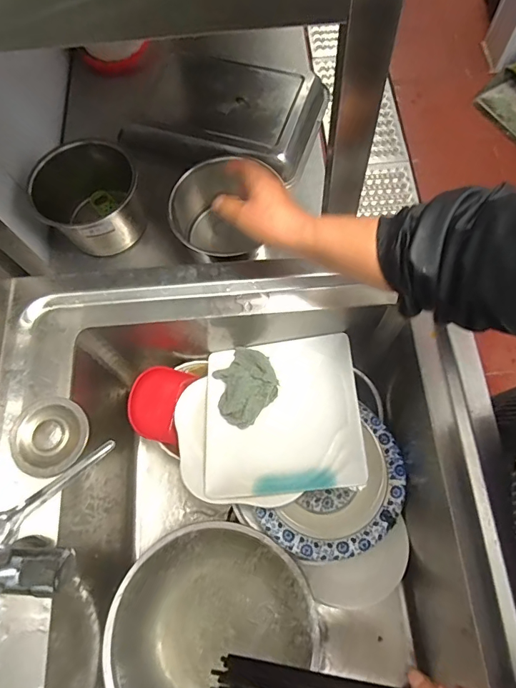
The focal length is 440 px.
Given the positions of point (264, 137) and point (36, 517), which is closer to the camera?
point (36, 517)

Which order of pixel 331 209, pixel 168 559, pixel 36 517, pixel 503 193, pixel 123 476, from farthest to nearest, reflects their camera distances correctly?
pixel 123 476
pixel 168 559
pixel 331 209
pixel 36 517
pixel 503 193

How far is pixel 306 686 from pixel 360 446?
0.251m

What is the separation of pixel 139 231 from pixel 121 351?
8.88 inches

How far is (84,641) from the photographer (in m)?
0.542

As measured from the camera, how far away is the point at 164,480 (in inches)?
27.72

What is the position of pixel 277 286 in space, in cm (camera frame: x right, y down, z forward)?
(2.5, -7.2, 54.1)

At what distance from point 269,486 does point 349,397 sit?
0.156 m

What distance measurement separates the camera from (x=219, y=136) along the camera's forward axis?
2.437 feet

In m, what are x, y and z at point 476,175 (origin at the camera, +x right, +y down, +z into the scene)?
(0.805, -0.622, 1.577)

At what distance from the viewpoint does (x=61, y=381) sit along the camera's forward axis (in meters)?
0.517

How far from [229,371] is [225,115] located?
449 millimetres

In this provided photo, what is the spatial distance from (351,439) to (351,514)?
0.110 m

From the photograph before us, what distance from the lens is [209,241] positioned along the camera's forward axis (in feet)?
2.371

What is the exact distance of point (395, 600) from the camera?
2.120ft

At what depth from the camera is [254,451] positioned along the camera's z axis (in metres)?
0.606

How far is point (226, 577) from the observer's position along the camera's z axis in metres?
0.571

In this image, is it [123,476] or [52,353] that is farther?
[123,476]

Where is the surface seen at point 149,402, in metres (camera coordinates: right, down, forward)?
(-0.159, 0.086, 0.649)

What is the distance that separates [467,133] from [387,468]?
4.760 ft

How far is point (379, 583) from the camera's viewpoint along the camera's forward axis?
618 millimetres

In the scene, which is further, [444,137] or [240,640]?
[444,137]

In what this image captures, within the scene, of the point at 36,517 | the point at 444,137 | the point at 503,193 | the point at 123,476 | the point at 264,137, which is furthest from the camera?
the point at 444,137
